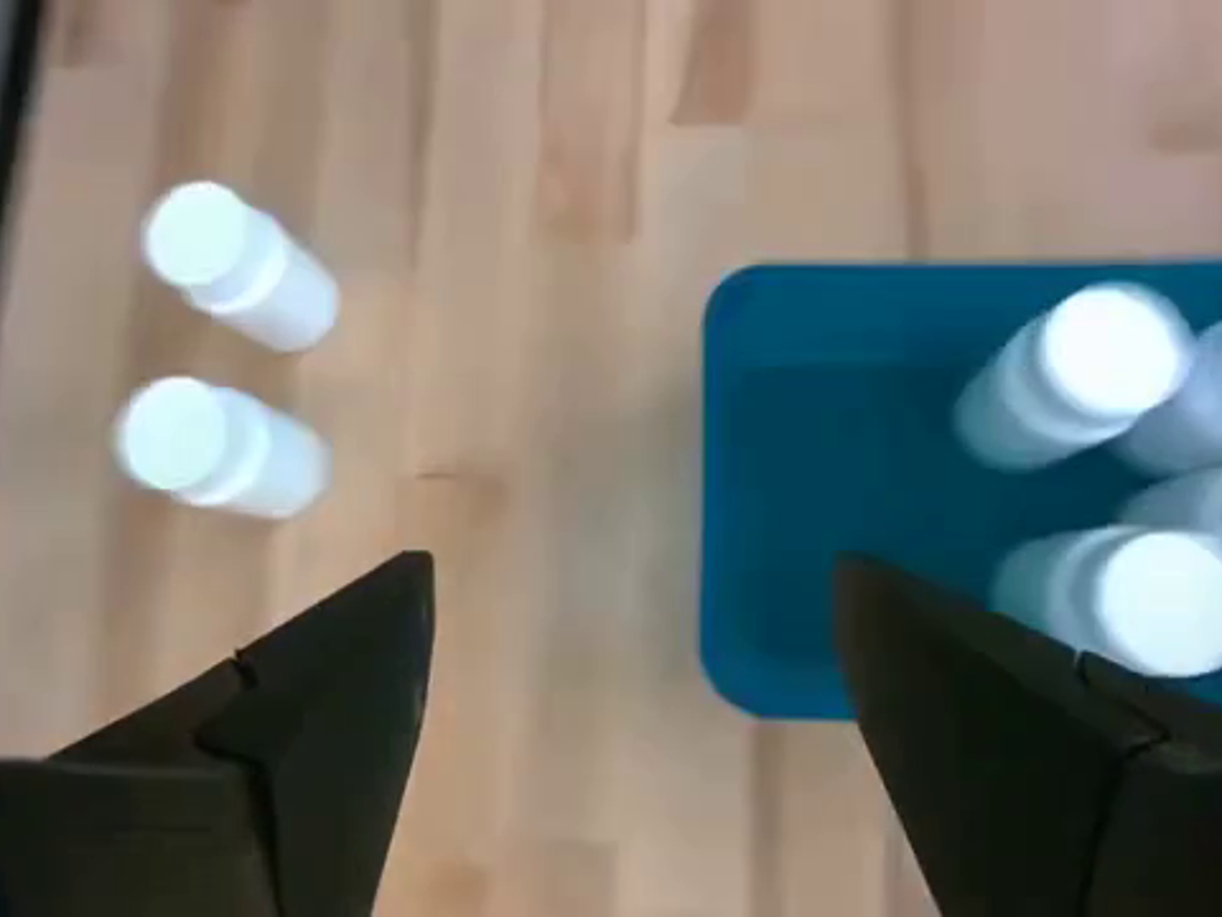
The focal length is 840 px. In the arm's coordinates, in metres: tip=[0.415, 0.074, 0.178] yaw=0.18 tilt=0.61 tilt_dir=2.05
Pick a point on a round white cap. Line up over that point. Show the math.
Round white cap: pixel (1174, 599)
Spot straight below the gripper: (703, 618)
Error right in the image: about 0.118 m
Error up in the image: about 0.004 m
Image right, in the arm's axes = (cos(yaw), sin(yaw)) = (cos(0.18), sin(0.18)) = (0.984, 0.179)
Image up, in the arm's axes = (-sin(yaw), cos(yaw)) = (-0.179, 0.984)
Move = error right * image right + error up * image up = 0.118 * (0.984, 0.179) + 0.004 * (-0.179, 0.984) = (0.115, 0.025) m
New position = tip + move = (0.415, 0.074) + (0.115, 0.025) = (0.530, 0.099) m
Length of the move = sqrt(0.115^2 + 0.025^2) = 0.118 m
Lined up to begin with (within 0.02 m)? 0.118 >= 0.02, so no
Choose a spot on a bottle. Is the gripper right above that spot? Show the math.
Bottle: pixel (1090, 365)
Spot straight below the gripper: (703, 618)
Error right in the image: about 0.107 m
Error up in the image: about 0.067 m
Image right, in the arm's axes = (cos(yaw), sin(yaw)) = (cos(0.18), sin(0.18)) = (0.984, 0.179)
Image up, in the arm's axes = (-sin(yaw), cos(yaw)) = (-0.179, 0.984)
Move = error right * image right + error up * image up = 0.107 * (0.984, 0.179) + 0.067 * (-0.179, 0.984) = (0.093, 0.085) m
New position = tip + move = (0.415, 0.074) + (0.093, 0.085) = (0.508, 0.159) m
Length of the move = sqrt(0.093^2 + 0.085^2) = 0.126 m
Lined up (within 0.02 m)? 0.126 >= 0.02, so no
